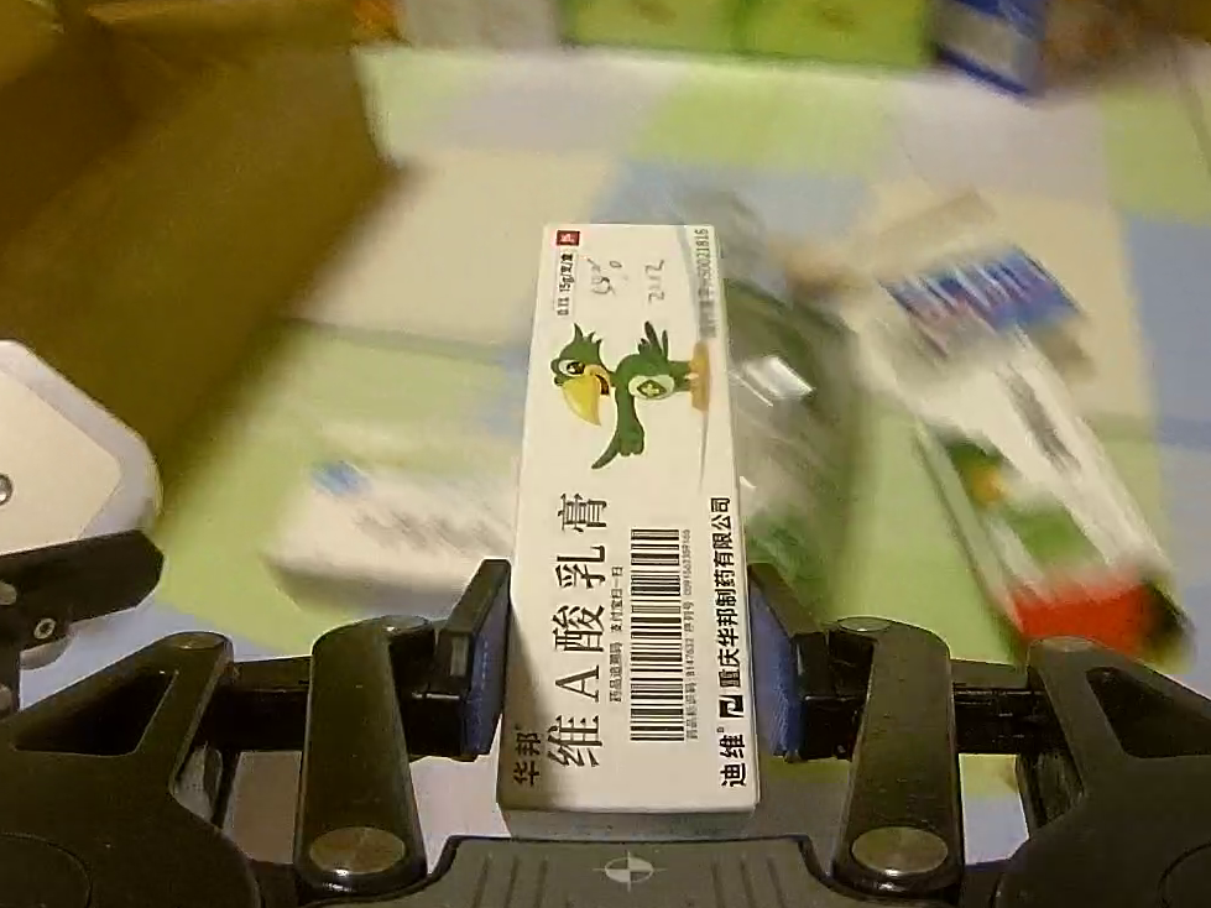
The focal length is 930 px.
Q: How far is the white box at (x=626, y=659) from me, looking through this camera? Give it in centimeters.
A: 12.2cm
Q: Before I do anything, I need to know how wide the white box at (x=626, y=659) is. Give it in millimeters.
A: 33mm
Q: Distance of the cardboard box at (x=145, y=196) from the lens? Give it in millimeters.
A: 340mm
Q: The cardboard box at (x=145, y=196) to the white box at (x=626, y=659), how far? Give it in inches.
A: 12.4in
